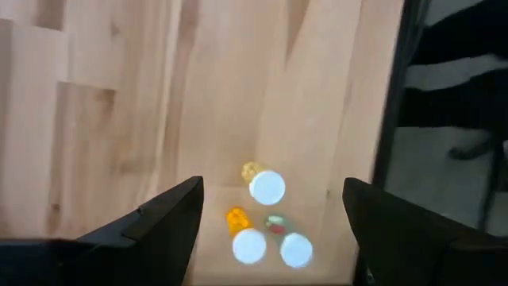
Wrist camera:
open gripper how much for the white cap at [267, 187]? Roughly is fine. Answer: approximately 3 centimetres
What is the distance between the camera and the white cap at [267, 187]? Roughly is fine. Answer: approximately 20 centimetres
